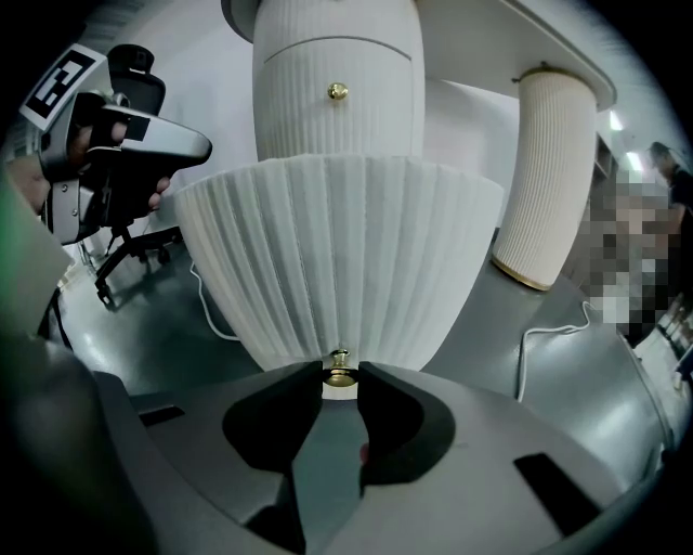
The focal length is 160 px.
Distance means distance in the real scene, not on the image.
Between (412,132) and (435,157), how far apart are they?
51.7cm

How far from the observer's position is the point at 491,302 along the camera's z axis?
1.117ft

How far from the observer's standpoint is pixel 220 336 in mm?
262

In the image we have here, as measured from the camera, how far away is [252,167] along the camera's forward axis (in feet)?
0.205

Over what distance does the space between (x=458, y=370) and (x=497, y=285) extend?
33.4 centimetres

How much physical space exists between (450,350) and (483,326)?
116 mm

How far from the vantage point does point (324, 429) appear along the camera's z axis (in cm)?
18.0

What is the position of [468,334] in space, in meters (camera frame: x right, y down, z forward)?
(0.250, 0.116, 0.280)

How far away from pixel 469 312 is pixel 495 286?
0.591 ft

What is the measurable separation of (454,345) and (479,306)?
0.498 feet

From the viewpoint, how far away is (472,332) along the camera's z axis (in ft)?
0.929

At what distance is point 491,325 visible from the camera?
0.952 ft

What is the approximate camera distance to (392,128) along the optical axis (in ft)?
0.640

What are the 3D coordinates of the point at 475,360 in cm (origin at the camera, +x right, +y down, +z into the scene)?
(24.1, 15.4, 23.8)

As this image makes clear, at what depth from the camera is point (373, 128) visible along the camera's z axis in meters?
0.187

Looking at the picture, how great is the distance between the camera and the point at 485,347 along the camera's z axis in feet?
0.835

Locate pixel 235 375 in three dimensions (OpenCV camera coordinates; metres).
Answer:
(-0.183, 0.162, 0.216)

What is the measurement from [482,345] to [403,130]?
41.9 centimetres
